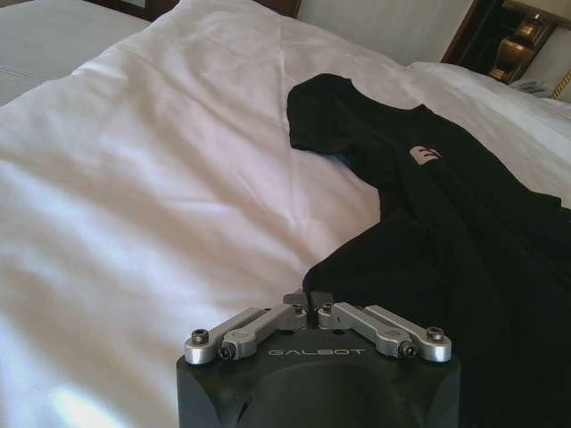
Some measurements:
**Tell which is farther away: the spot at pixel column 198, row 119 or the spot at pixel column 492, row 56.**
spot at pixel column 492, row 56

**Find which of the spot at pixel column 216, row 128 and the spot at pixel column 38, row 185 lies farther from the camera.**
spot at pixel column 216, row 128

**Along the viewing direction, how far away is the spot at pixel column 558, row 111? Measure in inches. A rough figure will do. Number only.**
48

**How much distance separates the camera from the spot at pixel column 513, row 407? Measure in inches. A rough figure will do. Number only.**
9

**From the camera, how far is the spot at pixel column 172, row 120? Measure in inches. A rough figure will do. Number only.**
16

